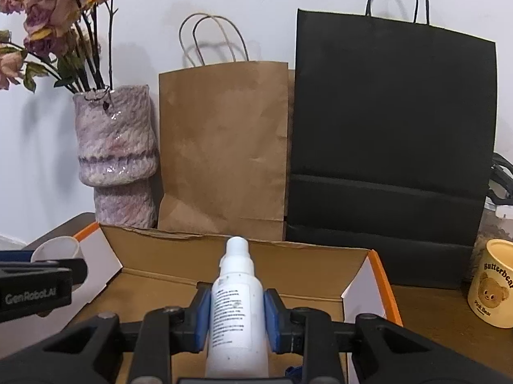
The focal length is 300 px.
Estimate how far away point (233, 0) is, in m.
0.37
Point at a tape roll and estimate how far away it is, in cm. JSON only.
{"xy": [57, 250], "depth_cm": 21.8}
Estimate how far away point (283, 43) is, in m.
0.38
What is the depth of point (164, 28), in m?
0.42
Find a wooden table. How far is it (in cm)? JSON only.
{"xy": [461, 337], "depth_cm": 24.9}
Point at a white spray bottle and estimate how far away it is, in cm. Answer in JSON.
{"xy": [236, 309], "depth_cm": 11.3}
